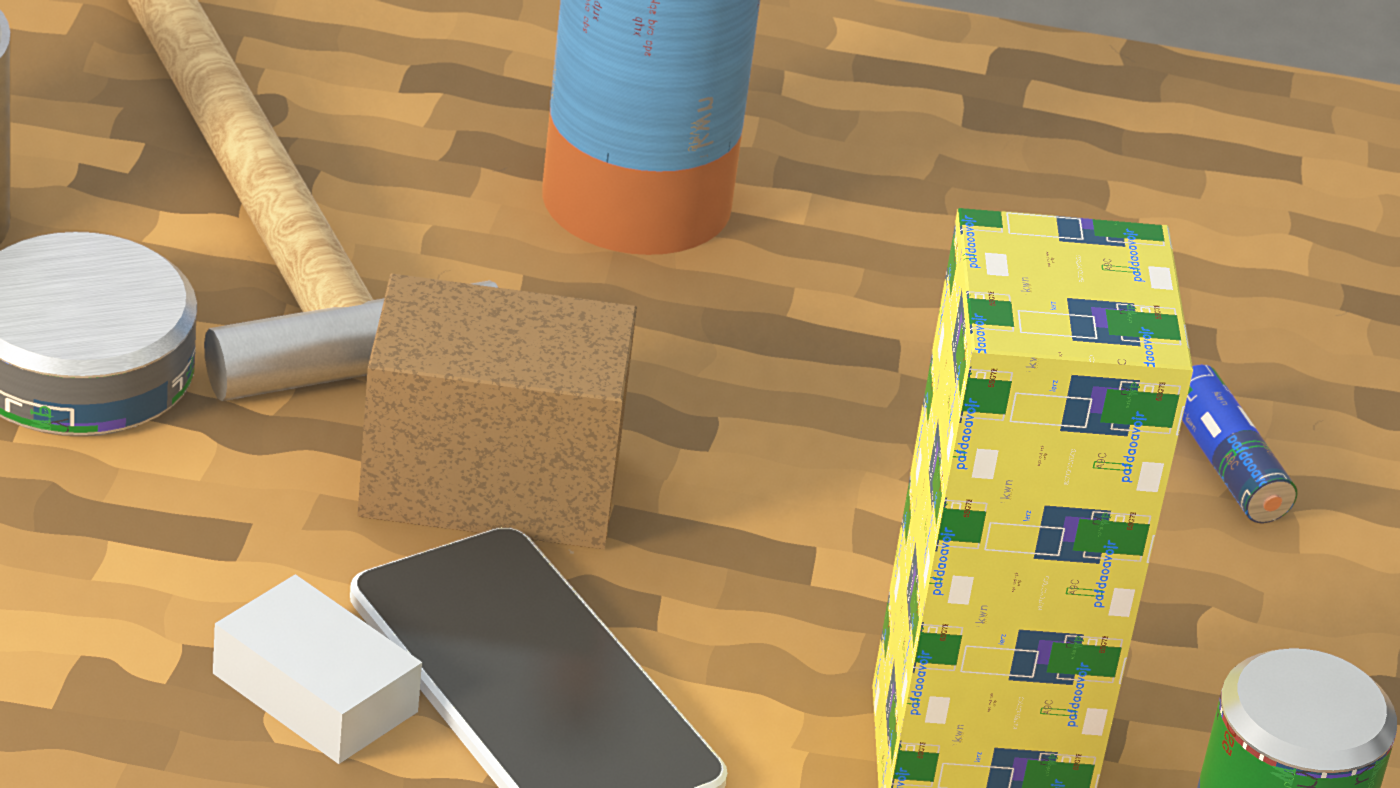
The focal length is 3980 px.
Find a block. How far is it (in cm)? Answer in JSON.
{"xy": [317, 668], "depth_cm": 131.7}
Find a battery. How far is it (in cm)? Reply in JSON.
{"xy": [1236, 448], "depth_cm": 146.9}
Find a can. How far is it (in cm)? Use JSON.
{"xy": [92, 334], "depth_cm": 142.5}
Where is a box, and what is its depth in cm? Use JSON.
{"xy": [1030, 502], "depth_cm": 122.6}
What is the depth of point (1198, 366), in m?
1.50
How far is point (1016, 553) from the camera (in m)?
1.24
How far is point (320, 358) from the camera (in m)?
1.46
